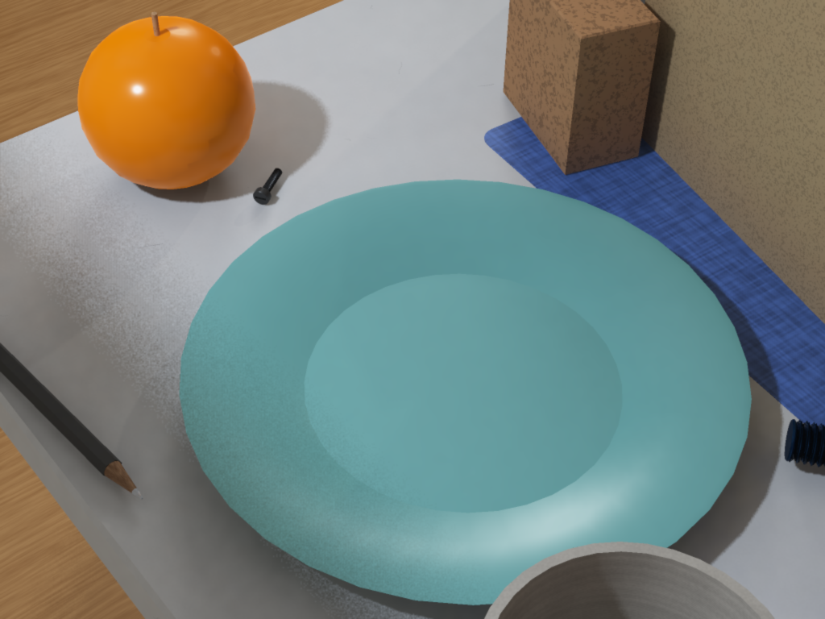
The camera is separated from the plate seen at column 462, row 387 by 502 millimeters.
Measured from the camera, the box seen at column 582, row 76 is 561 millimeters away.
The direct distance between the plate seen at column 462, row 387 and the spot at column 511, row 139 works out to 161 millimeters.
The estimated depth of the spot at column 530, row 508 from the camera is 461 millimeters.
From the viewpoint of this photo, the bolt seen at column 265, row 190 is 578 millimeters away.
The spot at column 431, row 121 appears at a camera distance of 626 millimeters.
